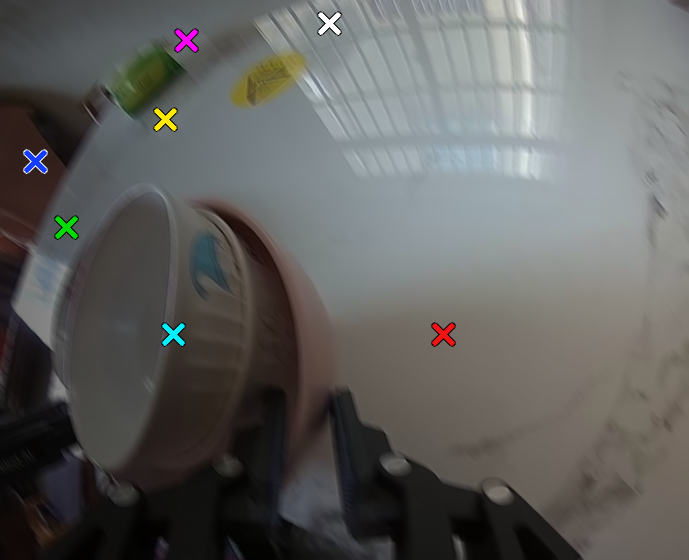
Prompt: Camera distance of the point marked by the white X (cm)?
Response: approximately 35 cm

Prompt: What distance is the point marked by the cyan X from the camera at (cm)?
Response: approximately 8 cm

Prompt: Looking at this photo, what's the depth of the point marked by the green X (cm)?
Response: approximately 45 cm

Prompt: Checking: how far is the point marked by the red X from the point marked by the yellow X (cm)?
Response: approximately 48 cm

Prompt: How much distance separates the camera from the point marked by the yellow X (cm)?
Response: approximately 42 cm

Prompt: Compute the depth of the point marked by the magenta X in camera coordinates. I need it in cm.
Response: approximately 58 cm

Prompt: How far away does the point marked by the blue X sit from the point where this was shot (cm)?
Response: approximately 143 cm

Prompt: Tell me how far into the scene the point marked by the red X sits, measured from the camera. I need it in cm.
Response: approximately 17 cm

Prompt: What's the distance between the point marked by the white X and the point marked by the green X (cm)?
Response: approximately 53 cm

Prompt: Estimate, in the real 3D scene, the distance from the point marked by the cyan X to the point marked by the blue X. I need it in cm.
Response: approximately 247 cm

